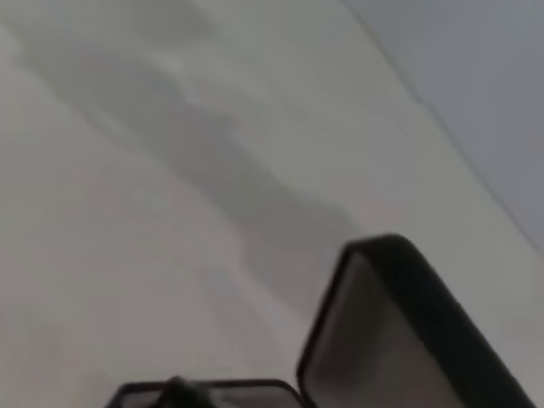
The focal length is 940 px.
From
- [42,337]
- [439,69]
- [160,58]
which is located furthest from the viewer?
[439,69]

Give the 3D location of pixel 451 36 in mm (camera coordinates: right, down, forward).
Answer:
(103, -96, 531)

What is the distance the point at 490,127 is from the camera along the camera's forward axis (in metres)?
0.505

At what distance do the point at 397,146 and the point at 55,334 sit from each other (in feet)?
0.884

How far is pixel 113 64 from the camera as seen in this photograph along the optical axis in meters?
0.354

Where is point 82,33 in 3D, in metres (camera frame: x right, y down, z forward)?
(-0.072, -0.065, 0.357)

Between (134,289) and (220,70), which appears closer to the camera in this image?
(134,289)

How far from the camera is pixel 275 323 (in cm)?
29.2

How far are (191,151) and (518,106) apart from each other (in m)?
0.224

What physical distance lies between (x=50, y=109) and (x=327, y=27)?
0.274 meters

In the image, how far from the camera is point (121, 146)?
1.033 feet

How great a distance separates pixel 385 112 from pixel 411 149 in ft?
0.096

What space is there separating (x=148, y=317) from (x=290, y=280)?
70mm

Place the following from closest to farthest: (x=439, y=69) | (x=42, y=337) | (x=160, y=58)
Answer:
(x=42, y=337), (x=160, y=58), (x=439, y=69)

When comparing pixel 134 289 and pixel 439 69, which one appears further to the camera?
pixel 439 69

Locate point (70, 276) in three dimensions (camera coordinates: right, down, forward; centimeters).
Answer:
(-5.4, 1.9, 25.3)

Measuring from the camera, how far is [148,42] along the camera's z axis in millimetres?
385

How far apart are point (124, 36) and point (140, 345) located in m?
0.166

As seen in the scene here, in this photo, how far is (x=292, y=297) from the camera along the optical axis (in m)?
0.308

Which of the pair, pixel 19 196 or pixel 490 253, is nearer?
pixel 19 196

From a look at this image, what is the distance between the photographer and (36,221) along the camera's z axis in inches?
10.29

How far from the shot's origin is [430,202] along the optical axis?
44.1cm

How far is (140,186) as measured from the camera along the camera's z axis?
0.303 m
